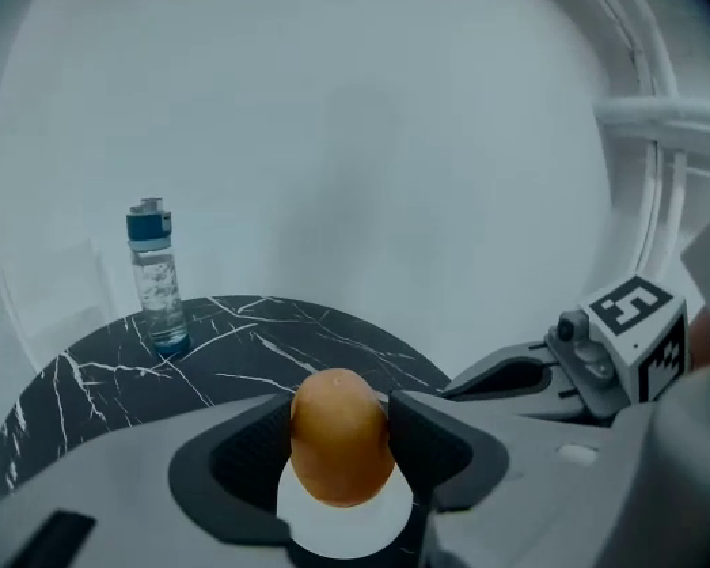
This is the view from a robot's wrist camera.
The image puts point (224, 156) at a depth of 45.5 centimetres.
The image puts point (190, 396) at a depth of 22.1 centimetres.
The image puts point (422, 142) at a depth of 51.0 centimetres.
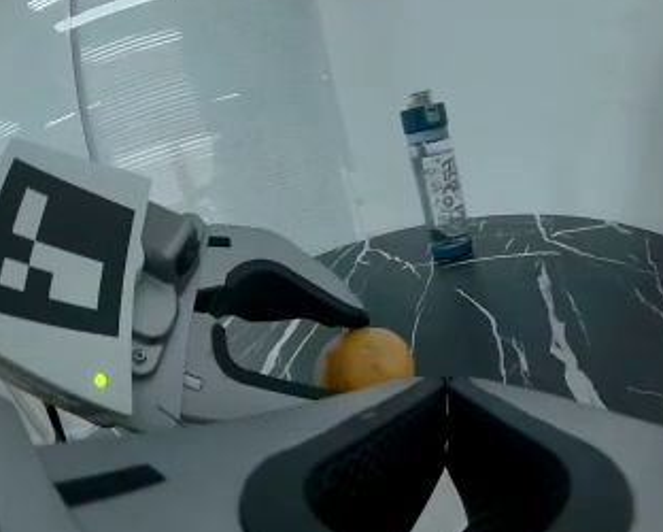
The image puts point (326, 188) at a depth of 147.5 centimetres.
The image puts point (177, 209) at a depth of 143.6 centimetres.
The image puts point (249, 279) at a depth of 18.8 centimetres.
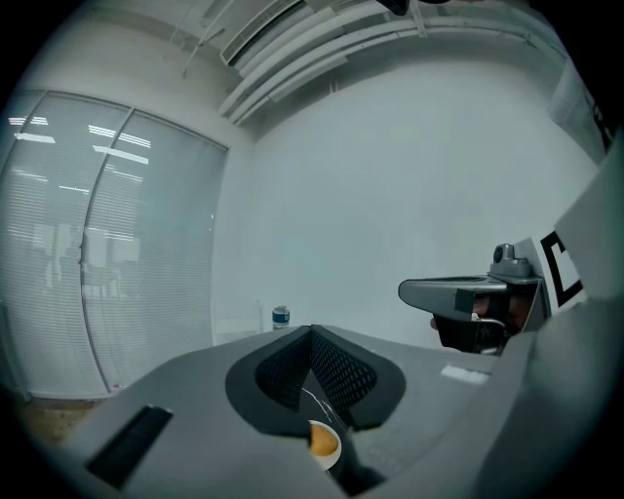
The image puts point (218, 142) at a depth of 120.8 centimetres.
The image puts point (368, 173) at a depth of 73.2 centimetres.
The image puts point (249, 283) at a depth of 120.8 centimetres.
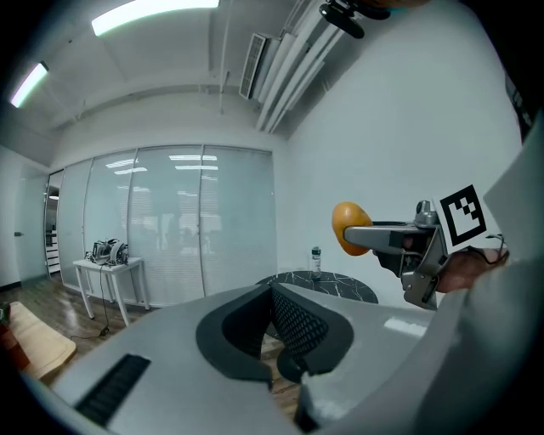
The image puts point (214, 133) at a depth of 172.1 centimetres.
The image puts point (183, 120) at a depth of 154.9 centimetres.
The image puts point (155, 246) at a depth of 138.6 centimetres.
